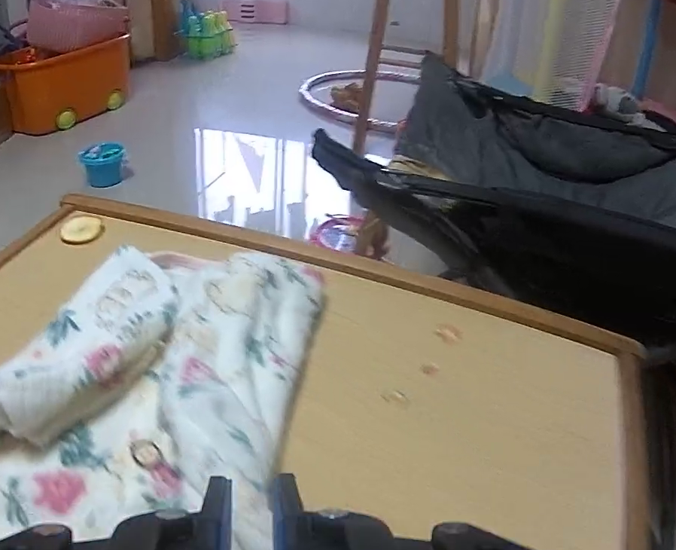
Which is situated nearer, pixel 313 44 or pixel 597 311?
pixel 597 311

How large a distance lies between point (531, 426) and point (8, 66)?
6.666 ft

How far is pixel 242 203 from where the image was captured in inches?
58.17

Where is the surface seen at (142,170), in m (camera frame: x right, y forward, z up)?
(-0.578, 1.605, 0.328)

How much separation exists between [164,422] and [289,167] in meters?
1.482

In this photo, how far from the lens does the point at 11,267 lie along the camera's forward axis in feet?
1.268

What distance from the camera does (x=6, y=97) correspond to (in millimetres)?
1745

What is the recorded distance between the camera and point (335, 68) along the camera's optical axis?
107.30 inches

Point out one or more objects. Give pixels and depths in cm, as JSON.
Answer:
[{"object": "table", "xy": [488, 425], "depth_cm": 30.5}]

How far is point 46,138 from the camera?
181.3 cm

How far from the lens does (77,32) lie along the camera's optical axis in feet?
5.750

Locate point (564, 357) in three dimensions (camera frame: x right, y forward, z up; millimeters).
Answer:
(158, 363, -52)

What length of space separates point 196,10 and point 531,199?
9.421 feet

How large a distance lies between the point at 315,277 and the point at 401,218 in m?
0.232

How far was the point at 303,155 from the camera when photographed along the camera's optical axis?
69.64 inches

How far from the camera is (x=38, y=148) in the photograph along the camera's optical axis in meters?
1.735

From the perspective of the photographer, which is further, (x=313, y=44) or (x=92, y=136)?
(x=313, y=44)

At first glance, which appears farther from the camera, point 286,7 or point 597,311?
point 286,7
